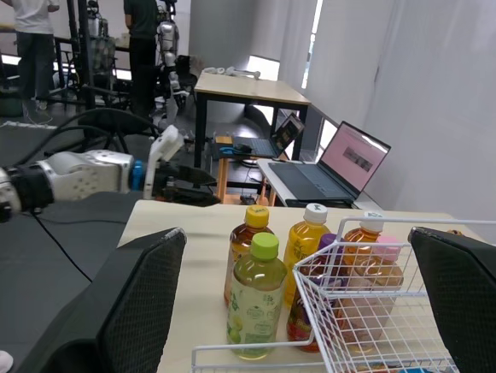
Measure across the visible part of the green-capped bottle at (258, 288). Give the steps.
Actual span ≈ 6.1 cm
Endpoints: (230, 284), (282, 293)
Span in pixels = √((282 - 230)² + (293 - 284)²) = 53 px
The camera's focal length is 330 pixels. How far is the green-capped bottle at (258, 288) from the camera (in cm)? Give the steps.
Distance from the camera = focal length × actual span / span in pixels = 330 × 6.1 / 53 = 38.0 cm
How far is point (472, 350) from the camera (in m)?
0.074
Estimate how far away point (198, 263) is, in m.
0.535
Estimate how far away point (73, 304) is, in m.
0.062
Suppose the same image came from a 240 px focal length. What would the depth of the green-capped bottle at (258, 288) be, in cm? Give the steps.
Distance from the camera = focal length × actual span / span in pixels = 240 × 6.1 / 53 = 27.6 cm
